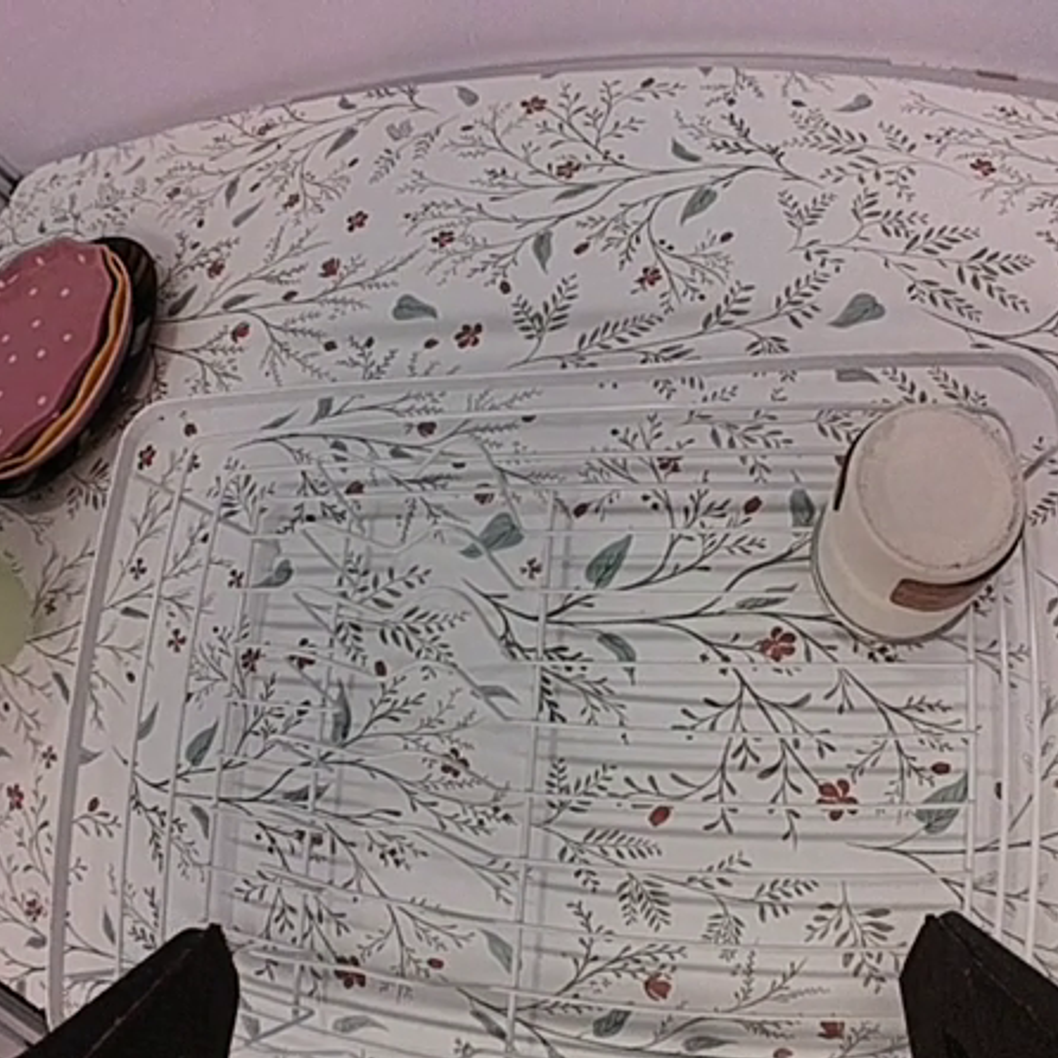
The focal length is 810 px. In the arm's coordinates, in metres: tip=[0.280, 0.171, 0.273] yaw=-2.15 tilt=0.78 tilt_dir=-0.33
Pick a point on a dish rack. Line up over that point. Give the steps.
Dish rack: pixel (477, 705)
Where the gripper would land: (709, 859)
Offset right in the picture ≈ -0.107 m
Offset up in the picture ≈ 0.076 m
Picture right, in the arm's axes = (cos(yaw), sin(yaw)) = (cos(-2.15), sin(-2.15)) = (-0.547, -0.837)
Picture up, in the arm's axes = (-sin(yaw), cos(yaw)) = (0.837, -0.547)
Move = offset right × picture right + offset up × picture up = -0.107 × (-0.547, -0.837) + 0.076 × (0.837, -0.547) = (0.122, 0.048) m
New position = tip + move = (0.280, 0.171) + (0.122, 0.048) = (0.402, 0.219) m
Distance to move = √(0.122² + 0.048²) = 0.131 m
Lined up before the move (within 0.02 m)? 0.131 ≥ 0.02, so no
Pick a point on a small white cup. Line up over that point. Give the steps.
Small white cup: pixel (921, 523)
Where the gripper would land: (709, 859)
Offset right in the picture ≈ 0.086 m
Offset up in the picture ≈ 0.109 m
Picture right, in the arm's axes = (cos(yaw), sin(yaw)) = (cos(-2.15), sin(-2.15)) = (-0.547, -0.837)
Picture up, in the arm's axes = (-sin(yaw), cos(yaw)) = (0.837, -0.547)
Move = offset right × picture right + offset up × picture up = 0.086 × (-0.547, -0.837) + 0.109 × (0.837, -0.547) = (0.044, -0.132) m
New position = tip + move = (0.280, 0.171) + (0.044, -0.132) = (0.324, 0.039) m
Distance to move = √(0.044² + (-0.132)²) = 0.139 m
Lined up before the move (within 0.02 m)? 0.139 ≥ 0.02, so no
